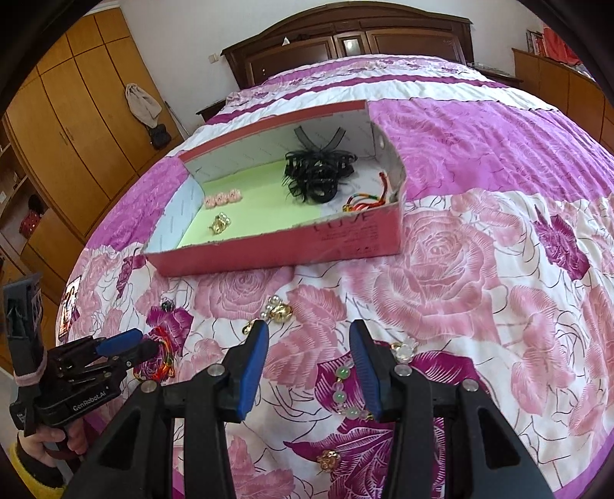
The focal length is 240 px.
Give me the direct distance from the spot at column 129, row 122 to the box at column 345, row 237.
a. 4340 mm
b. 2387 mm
b
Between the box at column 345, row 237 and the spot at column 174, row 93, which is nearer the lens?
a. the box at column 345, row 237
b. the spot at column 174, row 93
a
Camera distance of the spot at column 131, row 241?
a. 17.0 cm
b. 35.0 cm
b
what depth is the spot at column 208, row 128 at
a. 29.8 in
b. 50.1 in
a
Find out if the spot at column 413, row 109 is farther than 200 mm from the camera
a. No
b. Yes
b
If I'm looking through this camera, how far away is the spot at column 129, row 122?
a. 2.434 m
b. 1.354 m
b
